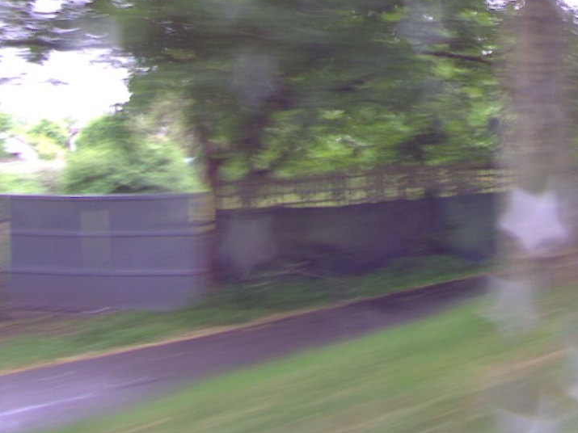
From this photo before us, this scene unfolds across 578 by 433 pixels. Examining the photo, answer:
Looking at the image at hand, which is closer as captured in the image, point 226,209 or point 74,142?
point 226,209

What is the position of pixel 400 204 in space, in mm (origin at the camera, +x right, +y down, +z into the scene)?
(2038, -200, 14550)

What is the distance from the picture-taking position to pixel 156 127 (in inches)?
446

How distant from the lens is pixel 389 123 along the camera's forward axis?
18903mm

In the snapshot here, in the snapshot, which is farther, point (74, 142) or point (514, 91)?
point (74, 142)

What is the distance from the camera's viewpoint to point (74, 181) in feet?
107

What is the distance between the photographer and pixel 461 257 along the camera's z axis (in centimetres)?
1455

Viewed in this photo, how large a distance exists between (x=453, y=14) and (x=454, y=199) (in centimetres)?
339

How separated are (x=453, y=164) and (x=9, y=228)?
803 centimetres

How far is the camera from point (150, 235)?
13.1 meters

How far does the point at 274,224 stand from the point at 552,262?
5.11 m

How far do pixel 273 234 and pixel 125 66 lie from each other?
3.87 m

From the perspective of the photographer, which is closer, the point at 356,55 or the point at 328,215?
the point at 356,55

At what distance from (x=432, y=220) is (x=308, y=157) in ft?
22.0

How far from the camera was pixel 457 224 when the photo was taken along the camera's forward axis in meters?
14.3

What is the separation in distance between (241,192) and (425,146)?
18.6 ft

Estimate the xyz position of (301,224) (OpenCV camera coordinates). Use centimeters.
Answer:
(23, 13, 1347)

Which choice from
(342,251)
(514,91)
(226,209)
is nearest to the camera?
(514,91)

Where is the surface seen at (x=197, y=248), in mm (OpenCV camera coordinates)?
(-1395, 465, 12916)

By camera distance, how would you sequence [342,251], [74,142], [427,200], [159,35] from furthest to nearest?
1. [74,142]
2. [427,200]
3. [342,251]
4. [159,35]

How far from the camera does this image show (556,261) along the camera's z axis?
14424mm

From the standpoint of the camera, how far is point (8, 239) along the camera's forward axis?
13914 mm

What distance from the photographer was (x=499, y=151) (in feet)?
200
